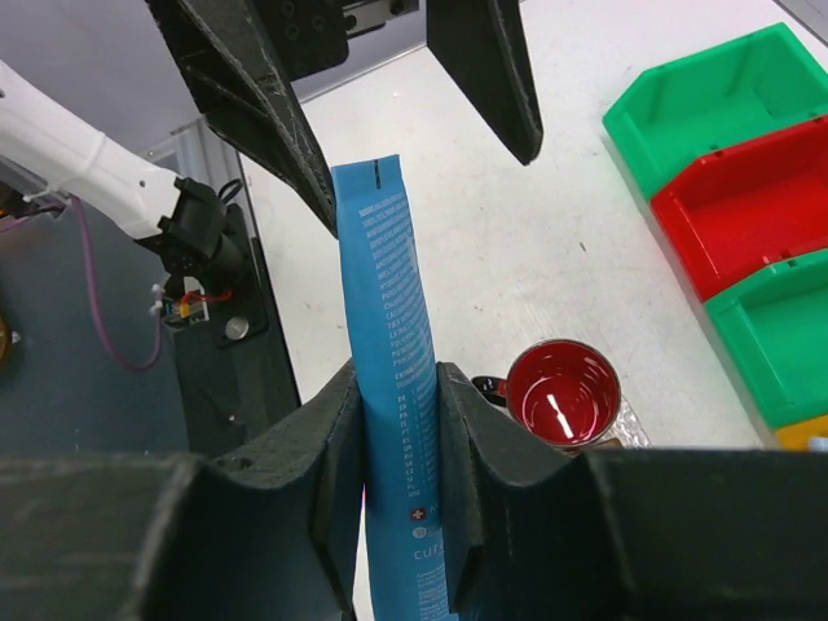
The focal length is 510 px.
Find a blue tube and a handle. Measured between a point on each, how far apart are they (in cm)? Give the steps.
Blue tube: pixel (390, 330), depth: about 11.2 cm
Handle: pixel (493, 387), depth: about 42.9 cm
Gap in the image plane: about 9.6 cm
Depth gap = 42.9 - 11.2 = 31.7 cm
Distance = sqrt(gap in the image plane^2 + depth gap^2) = sqrt(9.6^2 + 31.7^2) = 33.1 cm
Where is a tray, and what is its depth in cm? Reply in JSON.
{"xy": [745, 210], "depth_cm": 51.4}
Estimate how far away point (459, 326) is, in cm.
54.4
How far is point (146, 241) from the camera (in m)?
0.51
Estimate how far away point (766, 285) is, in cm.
42.4
